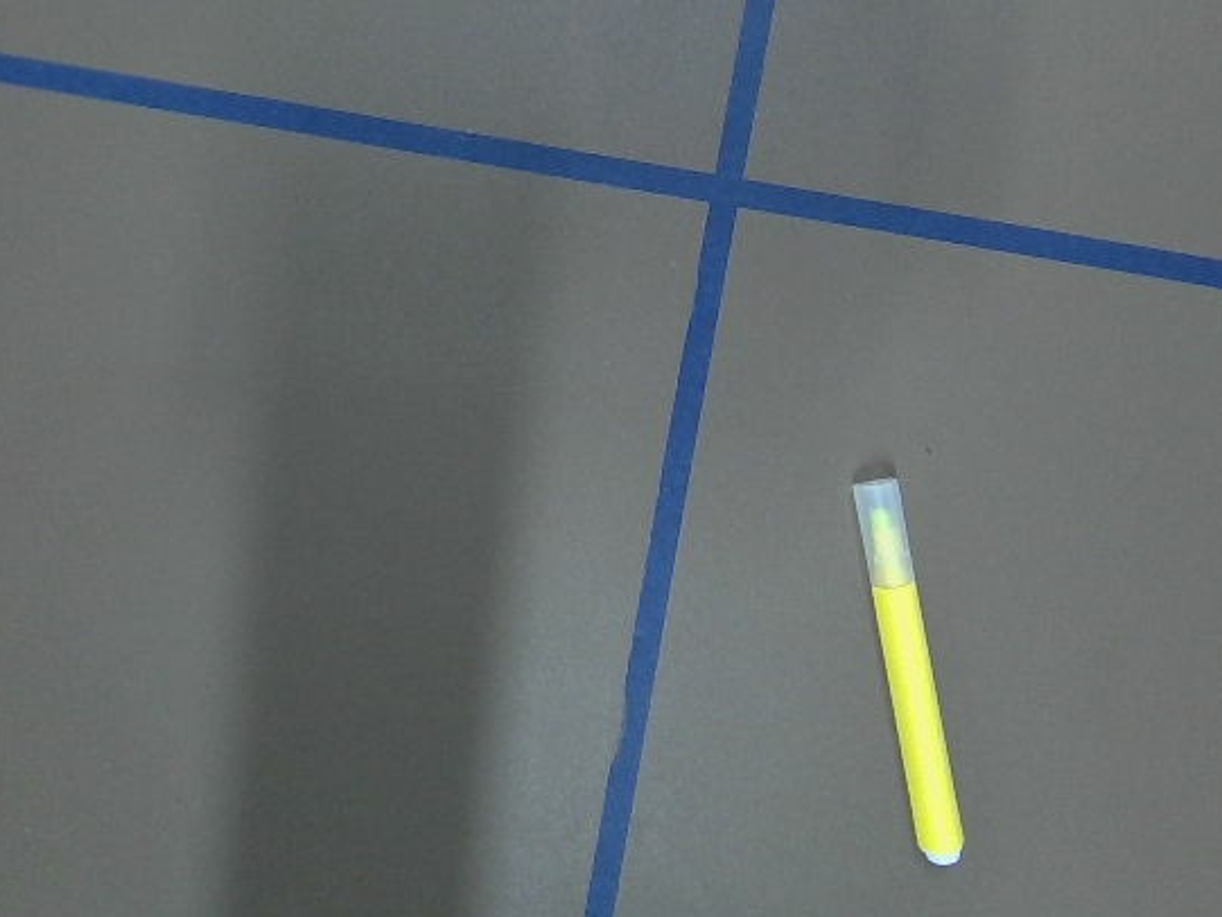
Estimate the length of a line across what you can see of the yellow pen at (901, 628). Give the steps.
True size ≈ 13.7 cm
Endpoints: (874, 482), (945, 864)
Apparent size = √((945 - 874)² + (864 - 482)²) = 389 px
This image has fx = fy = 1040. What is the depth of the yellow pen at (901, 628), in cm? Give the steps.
Distance = focal length · true size / apparent size = 1040 · 13.7 / 389 = 36.6 cm
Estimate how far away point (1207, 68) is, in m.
0.365
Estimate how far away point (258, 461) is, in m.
0.366
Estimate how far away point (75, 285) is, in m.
0.365
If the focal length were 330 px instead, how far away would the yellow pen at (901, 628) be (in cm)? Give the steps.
Distance = focal length · true size / apparent size = 330 · 13.7 / 389 = 11.6 cm
